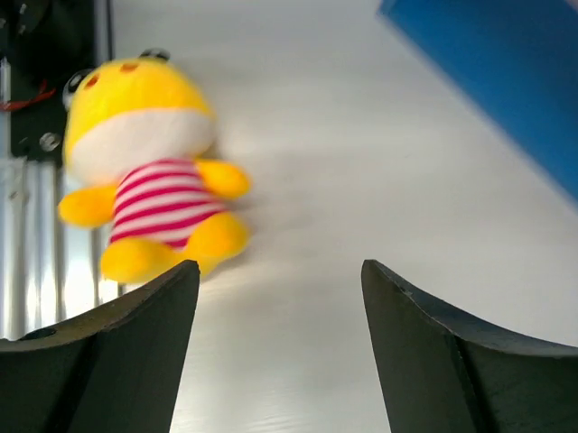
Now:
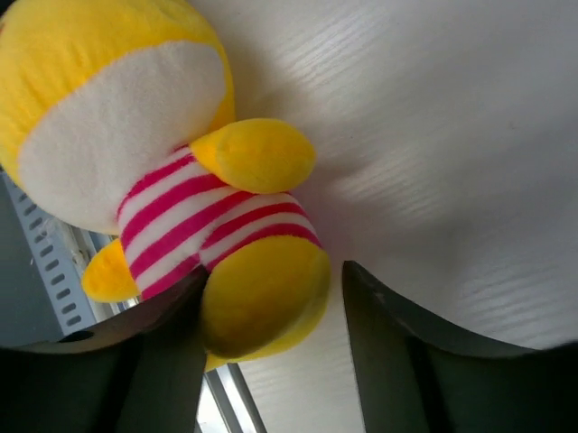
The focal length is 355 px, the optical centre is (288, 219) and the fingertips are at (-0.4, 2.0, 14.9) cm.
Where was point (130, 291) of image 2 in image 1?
[97, 220]
